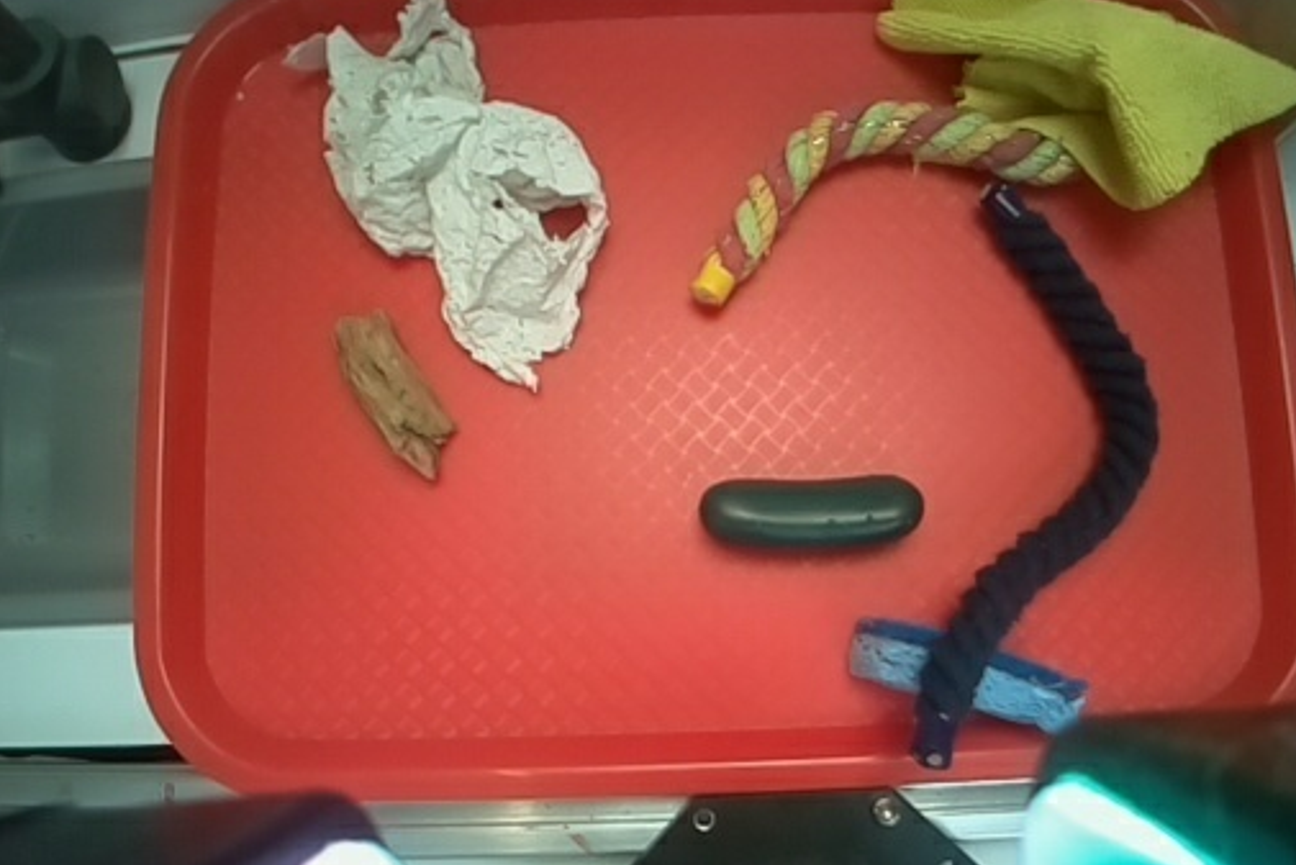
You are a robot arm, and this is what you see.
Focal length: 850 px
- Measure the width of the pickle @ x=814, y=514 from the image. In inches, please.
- 0.9 inches
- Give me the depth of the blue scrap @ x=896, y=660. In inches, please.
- 11.0 inches
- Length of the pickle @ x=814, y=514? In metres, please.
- 0.074 metres
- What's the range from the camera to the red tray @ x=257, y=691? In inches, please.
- 11.4 inches
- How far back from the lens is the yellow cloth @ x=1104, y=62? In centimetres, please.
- 27.1 centimetres
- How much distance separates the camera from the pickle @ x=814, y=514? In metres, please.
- 0.282 metres
